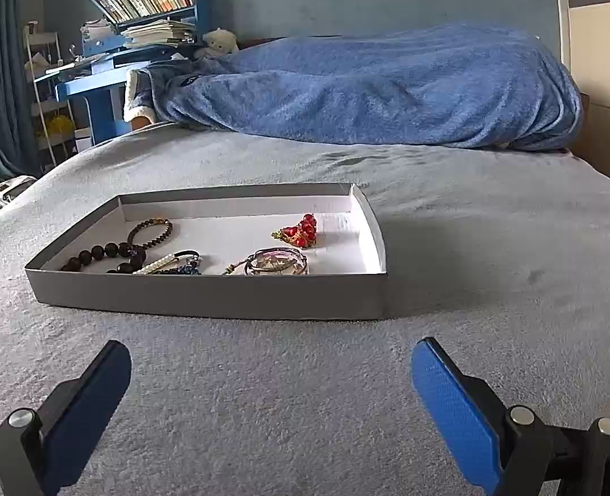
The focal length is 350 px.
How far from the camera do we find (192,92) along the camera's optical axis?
3.174ft

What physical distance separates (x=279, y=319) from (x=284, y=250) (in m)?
0.092

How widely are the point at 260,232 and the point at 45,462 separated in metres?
0.318

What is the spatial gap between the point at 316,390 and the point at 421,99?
0.883 m

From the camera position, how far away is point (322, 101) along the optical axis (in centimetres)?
89.7

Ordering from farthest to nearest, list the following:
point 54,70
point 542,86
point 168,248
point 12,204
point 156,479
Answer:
point 54,70, point 542,86, point 12,204, point 168,248, point 156,479

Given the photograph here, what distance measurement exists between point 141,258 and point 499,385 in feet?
0.994

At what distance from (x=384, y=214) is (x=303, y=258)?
0.151m

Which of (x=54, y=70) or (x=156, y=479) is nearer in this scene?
(x=156, y=479)

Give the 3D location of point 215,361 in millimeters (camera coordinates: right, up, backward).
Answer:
(-53, -70, -201)

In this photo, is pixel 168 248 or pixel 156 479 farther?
pixel 168 248

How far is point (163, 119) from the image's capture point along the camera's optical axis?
0.985 meters

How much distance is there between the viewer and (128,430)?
14.9 cm

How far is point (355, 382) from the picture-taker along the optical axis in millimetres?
187

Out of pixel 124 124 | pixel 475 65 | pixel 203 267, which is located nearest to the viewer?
pixel 203 267

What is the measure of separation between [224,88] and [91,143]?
47.50 inches

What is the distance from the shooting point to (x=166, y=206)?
39.6 cm

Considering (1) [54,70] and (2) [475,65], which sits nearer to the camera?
(2) [475,65]

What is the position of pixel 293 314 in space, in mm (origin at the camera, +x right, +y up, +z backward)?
(-8, -45, -233)

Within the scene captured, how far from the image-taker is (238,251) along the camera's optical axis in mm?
325

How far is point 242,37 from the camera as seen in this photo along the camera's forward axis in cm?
154.8

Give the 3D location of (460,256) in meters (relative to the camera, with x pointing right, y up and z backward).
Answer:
(0.149, -0.008, -0.312)

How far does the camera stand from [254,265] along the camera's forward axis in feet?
0.961
